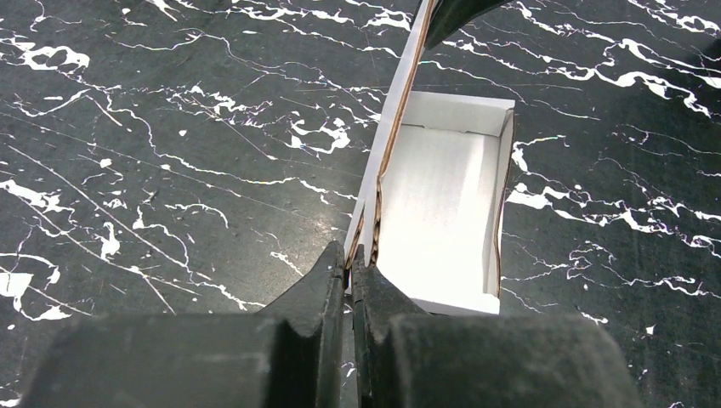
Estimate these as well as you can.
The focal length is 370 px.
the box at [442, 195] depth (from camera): 9.3 in
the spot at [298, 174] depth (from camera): 9.3 in
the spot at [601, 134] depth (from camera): 11.0 in
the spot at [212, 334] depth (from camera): 1.3 in
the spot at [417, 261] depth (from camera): 8.5 in
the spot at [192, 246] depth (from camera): 8.2 in
